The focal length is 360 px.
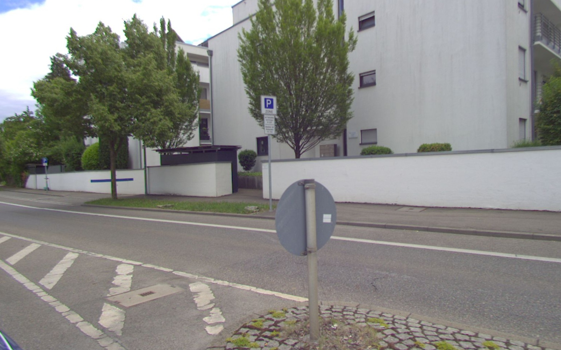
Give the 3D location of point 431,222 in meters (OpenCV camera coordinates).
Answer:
(3.49, 1.08, 8.27)

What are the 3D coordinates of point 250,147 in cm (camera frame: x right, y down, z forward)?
(-189, -168, 2291)

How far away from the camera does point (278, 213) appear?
36.8 ft

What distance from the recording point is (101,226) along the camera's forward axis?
10.8m

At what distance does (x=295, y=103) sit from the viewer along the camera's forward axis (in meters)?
13.6

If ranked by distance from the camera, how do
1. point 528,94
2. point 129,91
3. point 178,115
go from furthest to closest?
point 178,115 → point 129,91 → point 528,94

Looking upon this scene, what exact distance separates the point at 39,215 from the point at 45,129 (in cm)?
3544

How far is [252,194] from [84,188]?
727 inches

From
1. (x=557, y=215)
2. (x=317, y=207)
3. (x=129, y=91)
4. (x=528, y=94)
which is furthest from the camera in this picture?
(x=129, y=91)

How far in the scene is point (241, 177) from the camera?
21010 millimetres

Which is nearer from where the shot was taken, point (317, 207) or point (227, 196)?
point (317, 207)

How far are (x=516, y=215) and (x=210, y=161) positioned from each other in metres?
13.3

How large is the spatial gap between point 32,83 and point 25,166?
33.1 meters

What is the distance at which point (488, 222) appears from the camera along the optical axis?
7.77 metres

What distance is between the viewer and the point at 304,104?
1398cm

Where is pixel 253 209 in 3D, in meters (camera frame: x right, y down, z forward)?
(-0.87, 1.09, 11.77)

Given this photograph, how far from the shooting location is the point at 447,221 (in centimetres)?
817

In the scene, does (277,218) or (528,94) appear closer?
(277,218)

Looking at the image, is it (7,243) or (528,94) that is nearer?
(7,243)

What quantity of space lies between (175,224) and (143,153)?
71.4 feet

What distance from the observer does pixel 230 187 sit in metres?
18.3

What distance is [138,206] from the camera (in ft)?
50.8

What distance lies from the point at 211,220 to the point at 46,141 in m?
43.9
